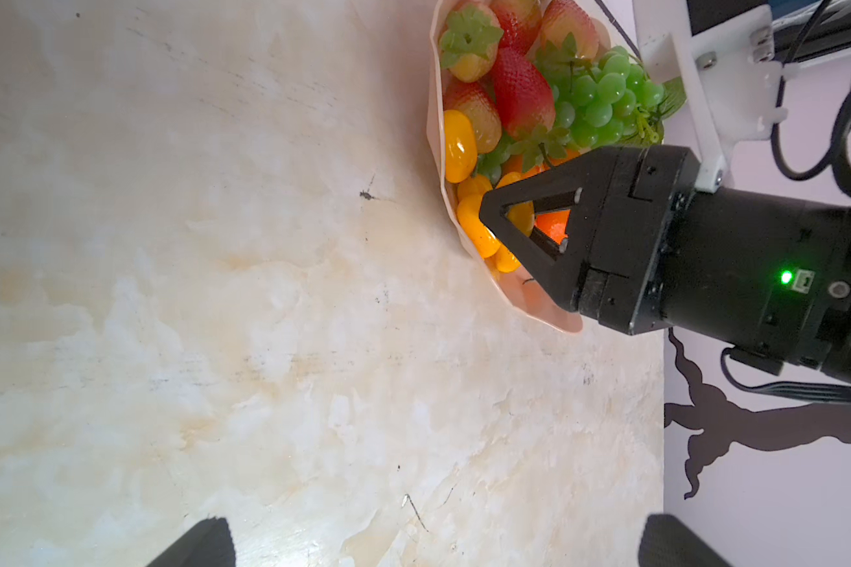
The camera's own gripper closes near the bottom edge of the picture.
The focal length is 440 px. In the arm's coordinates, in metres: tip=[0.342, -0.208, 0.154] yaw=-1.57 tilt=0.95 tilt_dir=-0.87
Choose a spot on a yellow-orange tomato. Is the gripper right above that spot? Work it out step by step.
Yellow-orange tomato: pixel (458, 129)
Going straight down, the gripper lands at: (200, 444)
Error right in the image ≈ 0.116 m
Error up in the image ≈ 0.156 m
Image right, in the arm's axes = (cos(yaw), sin(yaw)) = (cos(-1.57), sin(-1.57)) = (0.001, -1.000)
Image up, in the arm's axes = (-sin(yaw), cos(yaw)) = (1.000, 0.001)
Move = error right × image right + error up × image up = 0.116 × (0.001, -1.000) + 0.156 × (1.000, 0.001) = (0.156, -0.116) m
Target = tip + move = (0.342, -0.208) + (0.156, -0.116) = (0.498, -0.324) m
Length of the move = √(0.156² + (-0.116)²) = 0.194 m
Lined up (within 0.02 m)? 0.194 ≥ 0.02, so no
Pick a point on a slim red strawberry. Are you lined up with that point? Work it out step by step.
Slim red strawberry: pixel (524, 92)
Going straight down, the gripper lands at: (200, 444)
Error right in the image ≈ 0.160 m
Error up in the image ≈ 0.188 m
Image right, in the arm's axes = (cos(yaw), sin(yaw)) = (cos(-1.57), sin(-1.57)) = (0.001, -1.000)
Image up, in the arm's axes = (-sin(yaw), cos(yaw)) = (1.000, 0.001)
Move = error right × image right + error up × image up = 0.160 × (0.001, -1.000) + 0.188 × (1.000, 0.001) = (0.188, -0.160) m
Target = tip + move = (0.342, -0.208) + (0.188, -0.160) = (0.530, -0.368) m
Length of the move = √(0.188² + (-0.160)²) = 0.247 m
Lined up (within 0.02 m)? 0.247 ≥ 0.02, so no
